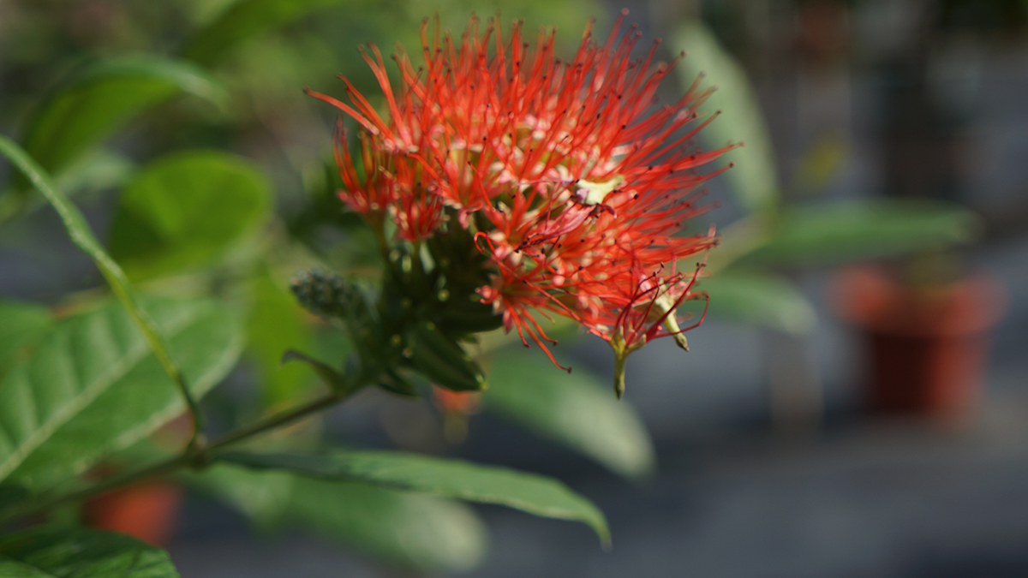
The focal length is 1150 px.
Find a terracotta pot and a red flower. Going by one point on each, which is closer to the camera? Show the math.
Terracotta pot: pixel (921, 339), depth ≈ 118.4 cm
Red flower: pixel (545, 175), depth ≈ 26.9 cm
Comparison: 26.9 < 118.4
Closer to the camera: red flower
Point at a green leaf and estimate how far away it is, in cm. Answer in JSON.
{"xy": [439, 479], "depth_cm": 27.2}
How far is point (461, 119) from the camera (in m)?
0.286
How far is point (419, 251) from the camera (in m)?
0.268
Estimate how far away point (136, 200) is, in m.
0.359
